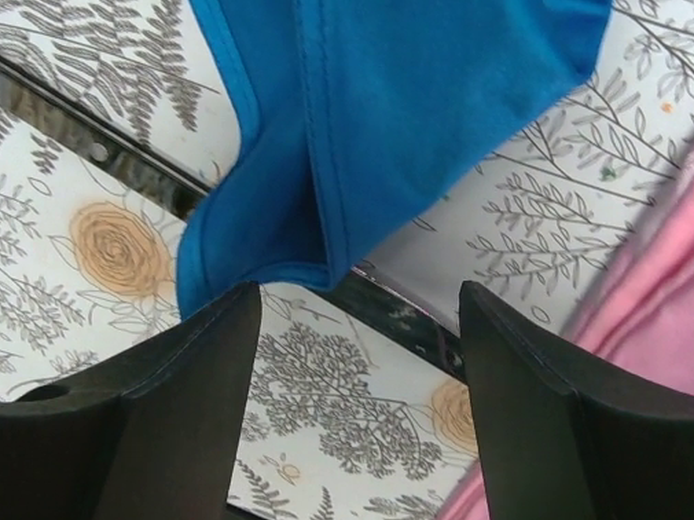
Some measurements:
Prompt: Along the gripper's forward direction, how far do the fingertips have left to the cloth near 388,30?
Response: About 2.9 centimeters

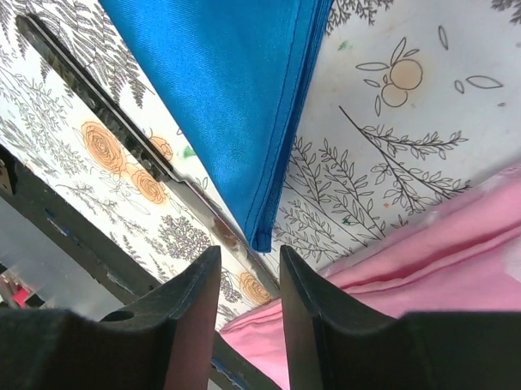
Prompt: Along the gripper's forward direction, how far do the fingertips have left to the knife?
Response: About 10.8 centimeters

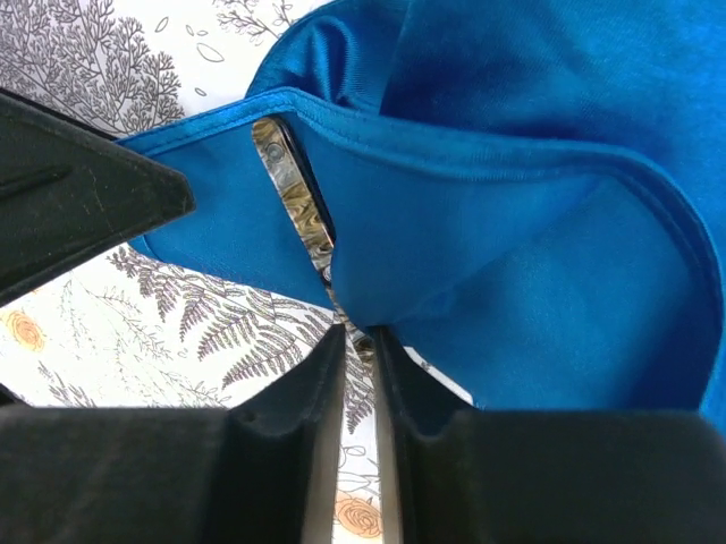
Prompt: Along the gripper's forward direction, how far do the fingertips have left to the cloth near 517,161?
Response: About 2.0 centimeters

